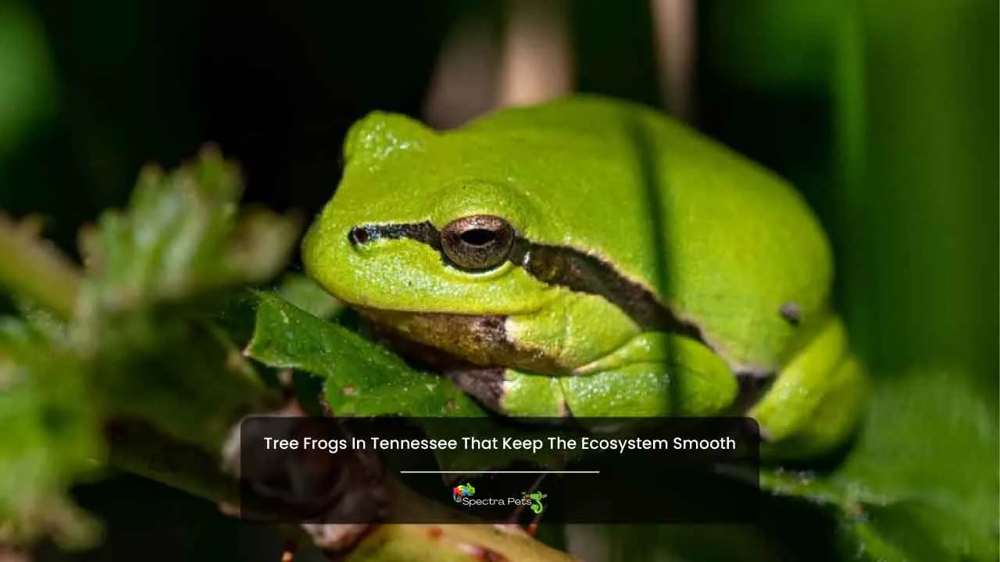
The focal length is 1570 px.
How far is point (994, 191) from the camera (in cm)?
11.8
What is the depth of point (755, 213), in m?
0.112
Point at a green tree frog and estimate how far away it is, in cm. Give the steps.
Location: (594, 267)
Edges: (334, 195), (858, 363)
Apparent size = √((858 - 334)² + (363 - 195)²) = 550 px
Physical size ≈ 3.8 cm
Distance from the camera = focal length · physical size / apparent size = 1570 · 3.8 / 550 = 10.8 cm
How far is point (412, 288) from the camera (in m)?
0.102
